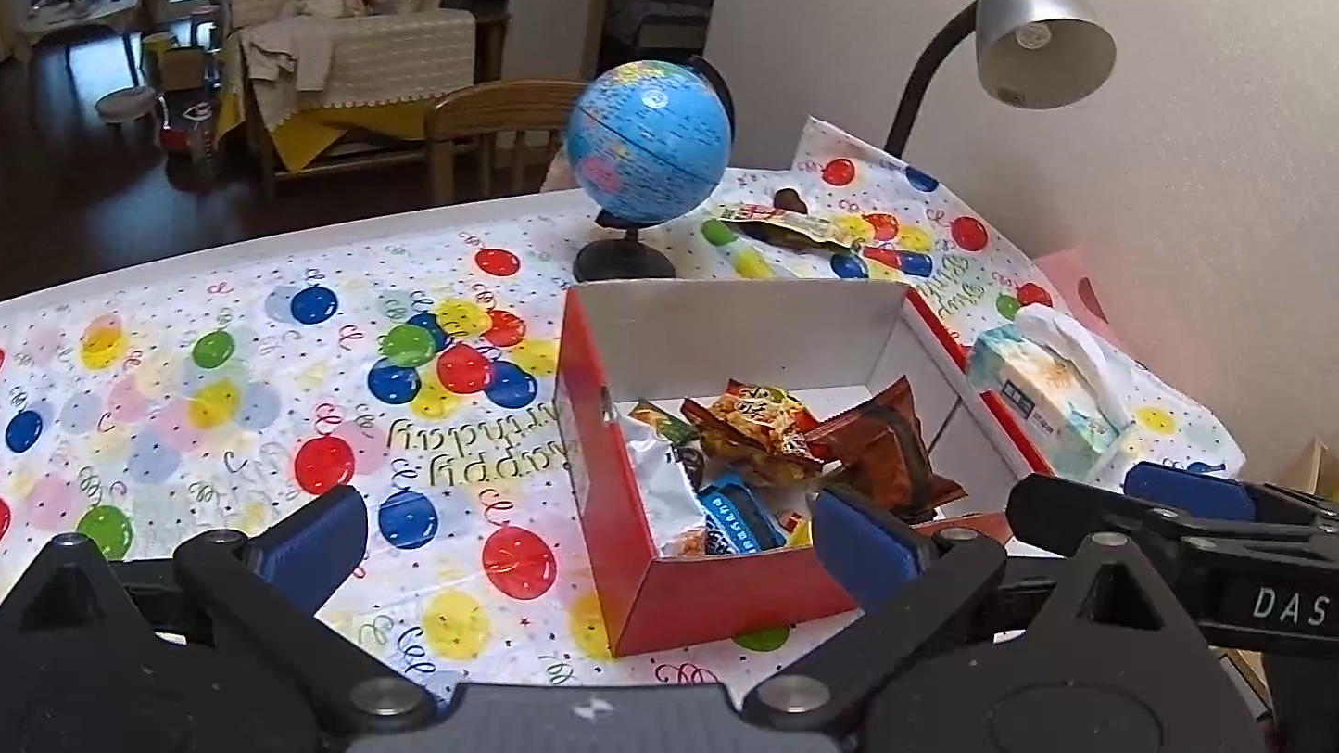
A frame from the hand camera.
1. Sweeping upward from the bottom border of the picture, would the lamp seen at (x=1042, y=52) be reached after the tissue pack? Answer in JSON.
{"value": "yes"}
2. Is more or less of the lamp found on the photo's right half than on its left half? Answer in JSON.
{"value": "more"}
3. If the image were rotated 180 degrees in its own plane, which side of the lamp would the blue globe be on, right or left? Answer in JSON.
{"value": "right"}
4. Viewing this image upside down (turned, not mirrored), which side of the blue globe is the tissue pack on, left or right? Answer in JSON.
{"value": "left"}
